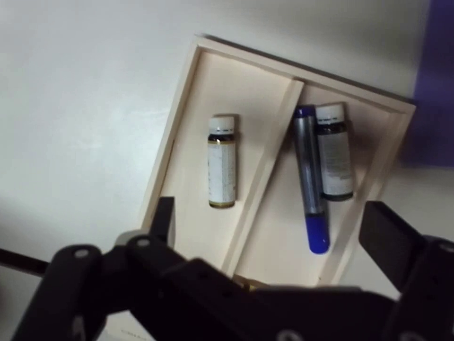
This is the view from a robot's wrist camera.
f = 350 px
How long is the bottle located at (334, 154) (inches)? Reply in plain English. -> The longest visible dimension of the bottle located at (334, 154) is 3.2 inches.
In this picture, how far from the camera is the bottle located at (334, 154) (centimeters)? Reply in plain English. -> Along the camera's viewing axis, the bottle located at (334, 154) is 28.3 centimeters out.
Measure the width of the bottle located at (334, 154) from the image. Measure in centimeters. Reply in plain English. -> Width-wise, the bottle located at (334, 154) comes in at 2.5 centimeters.
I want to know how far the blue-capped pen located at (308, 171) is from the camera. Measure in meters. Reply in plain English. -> In this image, the depth of the blue-capped pen located at (308, 171) is roughly 0.293 meters.
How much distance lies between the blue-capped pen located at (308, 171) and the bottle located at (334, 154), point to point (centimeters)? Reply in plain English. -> The blue-capped pen located at (308, 171) and the bottle located at (334, 154) sit about 2.5 centimeters from each other.
